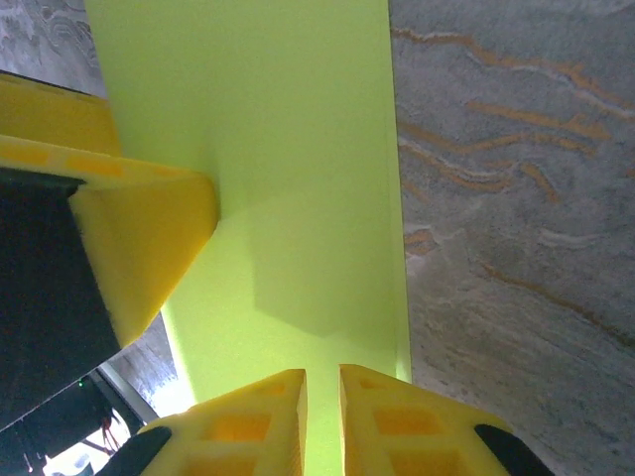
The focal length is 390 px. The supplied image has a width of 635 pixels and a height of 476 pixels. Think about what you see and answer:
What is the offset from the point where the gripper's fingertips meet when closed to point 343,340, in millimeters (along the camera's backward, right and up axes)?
(-18, 6, 6)

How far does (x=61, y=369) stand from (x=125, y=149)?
0.297ft

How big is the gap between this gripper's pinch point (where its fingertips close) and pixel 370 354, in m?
0.019

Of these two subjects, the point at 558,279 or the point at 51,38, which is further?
the point at 51,38

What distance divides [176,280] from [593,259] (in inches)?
3.34

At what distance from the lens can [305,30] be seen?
88mm

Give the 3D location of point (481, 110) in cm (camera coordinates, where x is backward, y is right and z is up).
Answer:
(-6.9, 2.9, 2.3)

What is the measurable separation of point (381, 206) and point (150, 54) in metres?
0.090

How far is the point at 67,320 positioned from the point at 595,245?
0.309ft

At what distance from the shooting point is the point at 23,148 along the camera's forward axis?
0.073 meters

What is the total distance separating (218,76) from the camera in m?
0.107

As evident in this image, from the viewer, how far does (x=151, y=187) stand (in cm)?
8.0

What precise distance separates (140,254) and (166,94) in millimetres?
66

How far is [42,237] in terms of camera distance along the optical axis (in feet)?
0.209

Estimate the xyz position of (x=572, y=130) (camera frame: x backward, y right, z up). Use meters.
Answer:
(-0.061, 0.040, 0.017)

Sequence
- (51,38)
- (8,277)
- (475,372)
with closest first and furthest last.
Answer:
(8,277), (475,372), (51,38)

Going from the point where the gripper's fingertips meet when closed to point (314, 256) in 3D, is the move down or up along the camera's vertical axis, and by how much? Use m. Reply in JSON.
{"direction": "up", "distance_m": 0.030}

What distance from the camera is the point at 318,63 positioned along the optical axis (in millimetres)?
88

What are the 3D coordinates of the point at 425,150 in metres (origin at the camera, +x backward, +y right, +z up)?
(-0.079, 0.022, 0.018)

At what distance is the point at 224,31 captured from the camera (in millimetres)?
102

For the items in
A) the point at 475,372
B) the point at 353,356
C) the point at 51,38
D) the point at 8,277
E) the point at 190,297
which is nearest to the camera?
the point at 8,277

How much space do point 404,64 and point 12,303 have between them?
0.083 meters

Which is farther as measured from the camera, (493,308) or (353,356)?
(353,356)

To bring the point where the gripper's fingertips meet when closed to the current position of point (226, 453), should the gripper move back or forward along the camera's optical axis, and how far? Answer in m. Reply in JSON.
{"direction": "back", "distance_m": 0.035}

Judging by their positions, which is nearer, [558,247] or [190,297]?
[558,247]

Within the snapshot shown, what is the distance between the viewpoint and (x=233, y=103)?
10.7 centimetres

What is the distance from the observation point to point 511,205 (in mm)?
71
